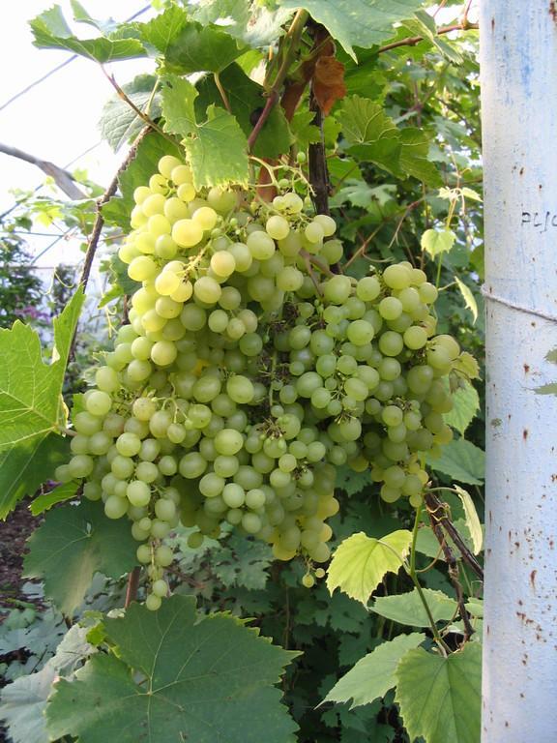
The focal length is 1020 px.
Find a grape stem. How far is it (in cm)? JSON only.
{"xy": [418, 586], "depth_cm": 84.0}
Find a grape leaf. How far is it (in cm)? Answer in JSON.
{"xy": [78, 551], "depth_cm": 75.1}
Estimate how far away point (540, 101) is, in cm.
63.4
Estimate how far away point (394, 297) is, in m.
0.708
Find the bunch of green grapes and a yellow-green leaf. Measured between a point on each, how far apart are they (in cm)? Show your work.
Bunch of green grapes: pixel (253, 376), depth ~ 70.7 cm
Yellow-green leaf: pixel (366, 562), depth ~ 85.0 cm
Offset in the image plane ~ 17.9 cm
Depth offset = 85.0 - 70.7 = 14.3 cm
Straight-line distance = sqrt(offset in the image plane**2 + depth offset**2) = sqrt(17.9**2 + 14.3**2) = 22.9 cm
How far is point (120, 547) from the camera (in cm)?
73.6
